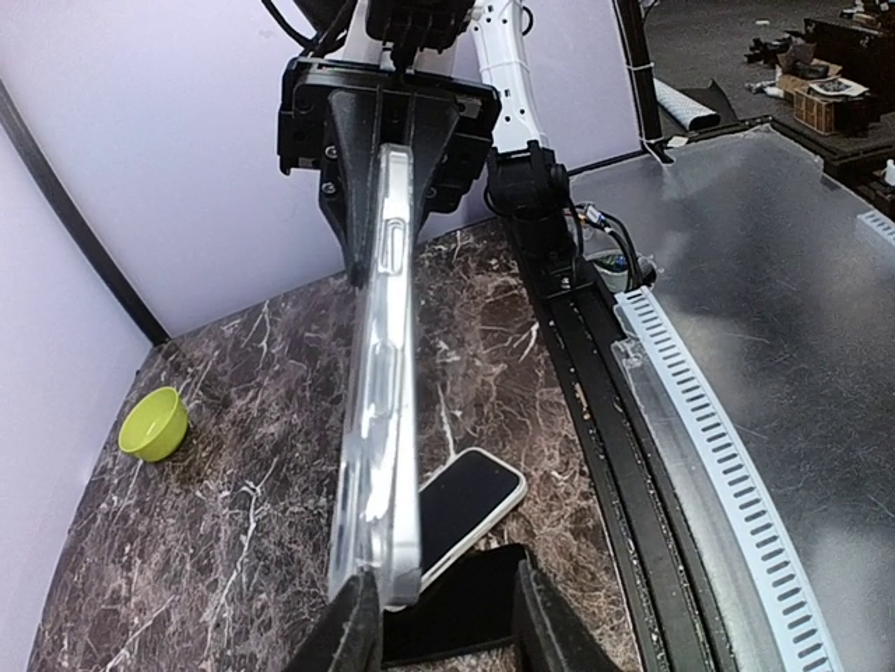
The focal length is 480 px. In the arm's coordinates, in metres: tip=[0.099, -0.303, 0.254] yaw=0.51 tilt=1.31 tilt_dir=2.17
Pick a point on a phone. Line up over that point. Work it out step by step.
Phone: pixel (477, 489)
Spot straight below the gripper: below the image
Error right in the image ~ -0.050 m
Error up in the image ~ 0.171 m
Image right, in the arm's axes = (cos(yaw), sin(yaw)) = (cos(0.51), sin(0.51)) = (0.873, 0.488)
Image up, in the arm's axes = (-sin(yaw), cos(yaw)) = (-0.488, 0.873)
Move = error right * image right + error up * image up = -0.050 * (0.873, 0.488) + 0.171 * (-0.488, 0.873) = (-0.127, 0.125) m
Target = tip + move = (0.099, -0.303) + (-0.127, 0.125) = (-0.028, -0.178) m
Distance to move = sqrt((-0.127)**2 + 0.125**2) = 0.178 m
Lined up to begin with (within 0.02 m)? 0.178 >= 0.02, so no
